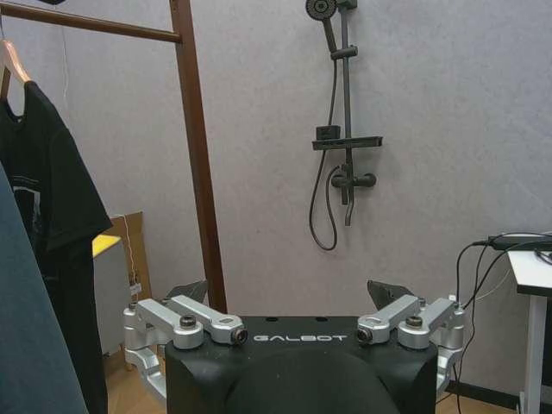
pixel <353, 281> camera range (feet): 5.2
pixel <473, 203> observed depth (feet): 4.2
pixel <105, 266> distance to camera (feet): 5.4
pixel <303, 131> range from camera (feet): 5.2
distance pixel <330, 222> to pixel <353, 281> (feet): 1.0
